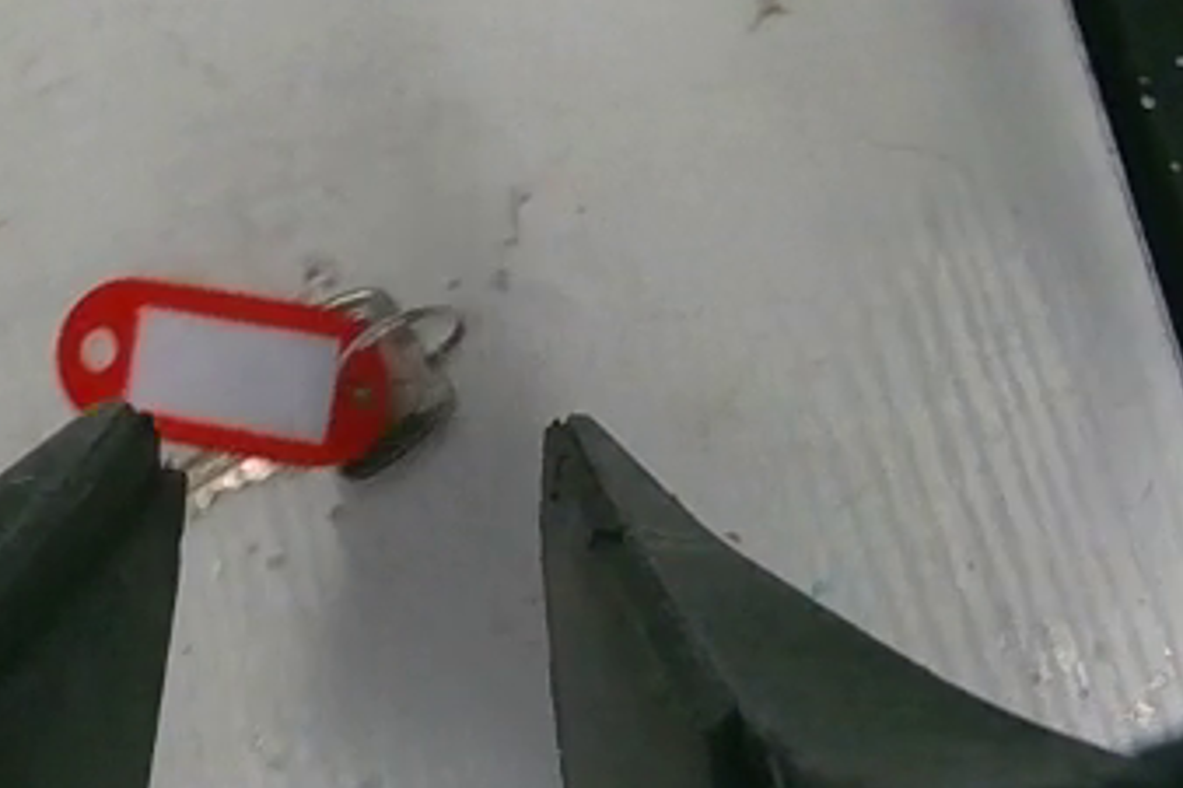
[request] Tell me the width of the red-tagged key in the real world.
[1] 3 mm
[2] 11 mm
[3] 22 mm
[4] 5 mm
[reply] 3
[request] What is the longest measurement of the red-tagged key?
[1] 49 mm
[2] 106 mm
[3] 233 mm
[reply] 1
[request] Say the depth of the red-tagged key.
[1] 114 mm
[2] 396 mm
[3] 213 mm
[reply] 3
